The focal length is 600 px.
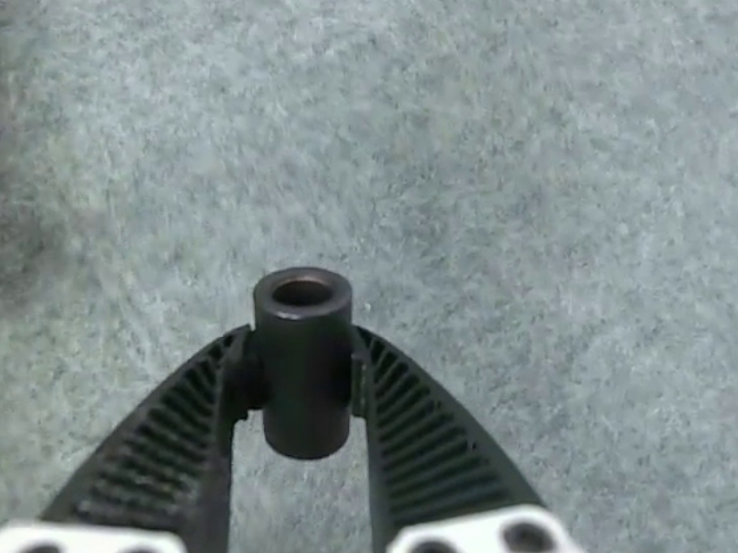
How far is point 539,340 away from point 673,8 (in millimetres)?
195

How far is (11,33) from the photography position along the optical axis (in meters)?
0.250

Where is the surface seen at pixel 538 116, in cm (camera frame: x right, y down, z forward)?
(8.3, -7.9, 30.0)

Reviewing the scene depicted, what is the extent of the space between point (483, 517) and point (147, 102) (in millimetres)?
232

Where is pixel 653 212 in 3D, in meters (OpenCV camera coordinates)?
(0.140, -0.031, 0.304)

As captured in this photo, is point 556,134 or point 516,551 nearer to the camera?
point 516,551

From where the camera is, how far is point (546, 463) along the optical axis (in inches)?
10.65

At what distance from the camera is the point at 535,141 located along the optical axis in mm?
298

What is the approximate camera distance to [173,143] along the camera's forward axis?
25.6 centimetres

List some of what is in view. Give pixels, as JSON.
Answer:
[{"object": "sleeve", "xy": [304, 308]}]

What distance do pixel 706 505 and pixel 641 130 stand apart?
0.593 ft

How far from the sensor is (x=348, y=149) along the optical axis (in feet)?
0.902

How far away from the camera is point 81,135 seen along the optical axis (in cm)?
24.8

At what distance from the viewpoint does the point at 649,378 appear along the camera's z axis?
0.289m

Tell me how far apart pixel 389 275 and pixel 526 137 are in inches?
3.89

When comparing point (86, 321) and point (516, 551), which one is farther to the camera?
point (86, 321)

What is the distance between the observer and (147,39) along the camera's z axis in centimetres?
26.0

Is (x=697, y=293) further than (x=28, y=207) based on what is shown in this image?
Yes
